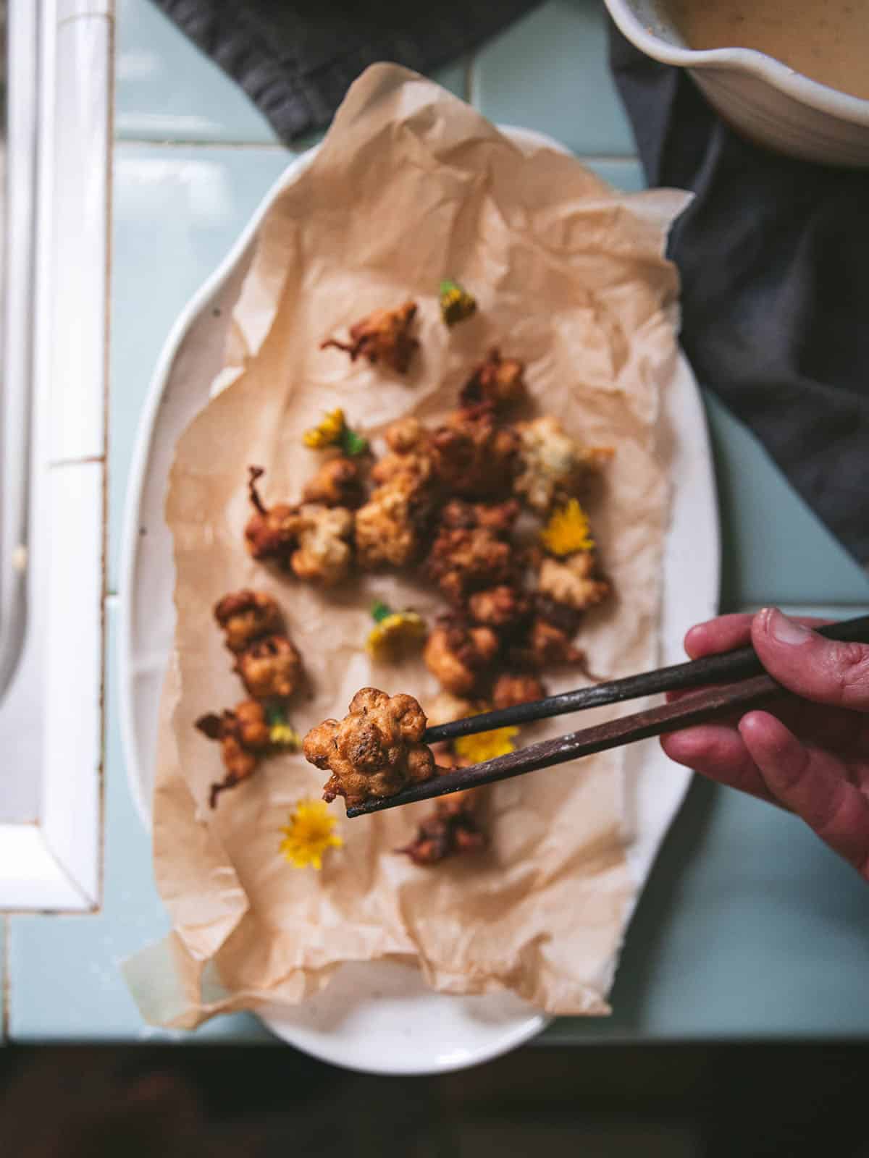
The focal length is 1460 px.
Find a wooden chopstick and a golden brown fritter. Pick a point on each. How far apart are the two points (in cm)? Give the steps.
Wooden chopstick: at (586, 741), depth ≈ 42.1 cm
Golden brown fritter: at (372, 747), depth ≈ 41.0 cm
Offset across the image ≈ 6.1 cm
Depth offset = 42.1 - 41.0 = 1.1 cm
Total distance = sqrt(offset across the image^2 + depth offset^2) = sqrt(6.1^2 + 1.1^2) = 6.2 cm
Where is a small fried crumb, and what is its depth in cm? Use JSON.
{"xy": [381, 339], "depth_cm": 52.5}
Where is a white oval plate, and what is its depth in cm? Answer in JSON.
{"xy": [655, 787], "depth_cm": 53.0}
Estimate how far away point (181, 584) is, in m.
0.524
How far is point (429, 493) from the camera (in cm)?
53.4
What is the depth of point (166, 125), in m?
0.548
